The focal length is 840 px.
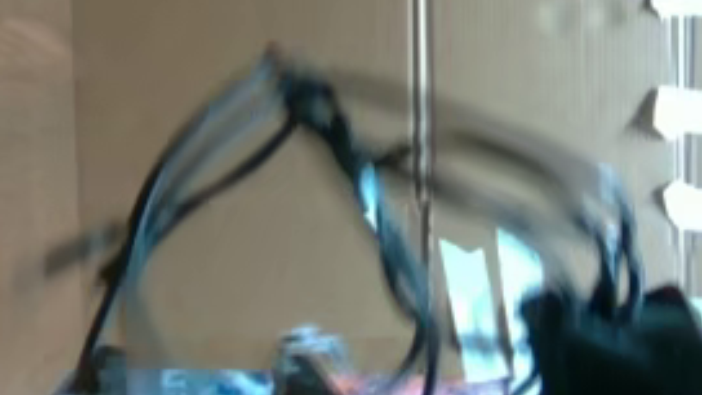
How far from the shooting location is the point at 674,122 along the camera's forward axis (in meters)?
1.087

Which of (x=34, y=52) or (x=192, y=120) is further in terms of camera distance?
(x=192, y=120)

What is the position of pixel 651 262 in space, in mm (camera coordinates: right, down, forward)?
(360, 74, 1116)

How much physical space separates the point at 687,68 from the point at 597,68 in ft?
0.345

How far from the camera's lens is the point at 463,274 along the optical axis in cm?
110.6

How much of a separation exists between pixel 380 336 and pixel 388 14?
1.340 ft

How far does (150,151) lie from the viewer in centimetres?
106.1

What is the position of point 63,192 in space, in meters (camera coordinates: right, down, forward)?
(-0.352, -0.004, 0.994)

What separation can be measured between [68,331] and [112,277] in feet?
0.298

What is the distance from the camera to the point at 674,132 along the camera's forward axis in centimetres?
108.9

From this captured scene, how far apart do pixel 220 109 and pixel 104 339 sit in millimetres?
343

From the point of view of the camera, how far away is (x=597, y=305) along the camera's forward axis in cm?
36.0

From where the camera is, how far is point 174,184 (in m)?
1.071

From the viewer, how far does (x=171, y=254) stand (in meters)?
1.088

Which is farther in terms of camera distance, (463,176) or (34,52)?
(463,176)

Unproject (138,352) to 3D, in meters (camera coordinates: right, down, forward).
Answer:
(-0.283, 0.204, 1.110)

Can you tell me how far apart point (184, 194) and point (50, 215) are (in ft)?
0.613

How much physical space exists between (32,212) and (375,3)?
485 mm

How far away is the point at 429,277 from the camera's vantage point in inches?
43.51

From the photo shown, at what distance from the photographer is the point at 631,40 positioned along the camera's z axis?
42.00 inches
